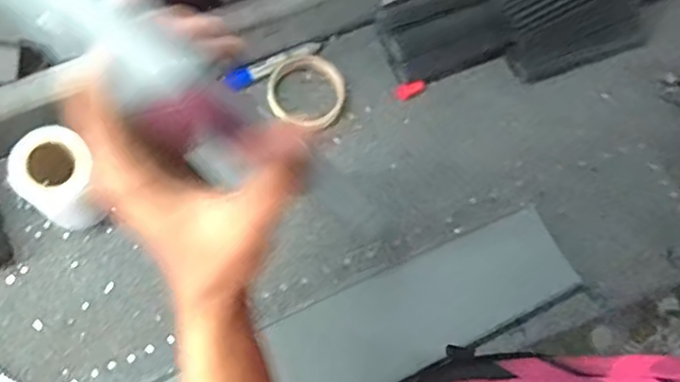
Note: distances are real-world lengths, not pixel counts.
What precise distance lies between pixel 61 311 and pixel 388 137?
1.354 ft

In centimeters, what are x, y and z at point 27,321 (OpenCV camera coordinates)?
(-33.2, 13.8, 63.0)

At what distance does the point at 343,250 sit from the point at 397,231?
0.06 meters

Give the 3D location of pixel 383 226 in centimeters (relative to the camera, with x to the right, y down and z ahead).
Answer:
(4.4, 4.2, 72.0)

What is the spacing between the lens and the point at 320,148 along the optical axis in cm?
74.5

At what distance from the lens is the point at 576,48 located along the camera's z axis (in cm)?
81.3

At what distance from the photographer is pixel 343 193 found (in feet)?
2.36

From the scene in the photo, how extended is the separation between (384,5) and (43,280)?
490mm

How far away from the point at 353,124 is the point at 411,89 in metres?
0.08

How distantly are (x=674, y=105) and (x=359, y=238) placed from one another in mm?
401

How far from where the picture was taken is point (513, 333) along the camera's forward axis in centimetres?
70.9

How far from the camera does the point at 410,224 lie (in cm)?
72.9

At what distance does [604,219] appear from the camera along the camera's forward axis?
75.3 centimetres

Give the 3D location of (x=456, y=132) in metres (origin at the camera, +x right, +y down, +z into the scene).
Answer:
(0.128, -0.064, 0.772)

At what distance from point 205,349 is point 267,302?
0.34 m

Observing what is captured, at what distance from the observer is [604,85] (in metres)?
0.80

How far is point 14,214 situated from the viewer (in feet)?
2.15

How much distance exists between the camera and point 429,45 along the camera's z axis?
77.5cm
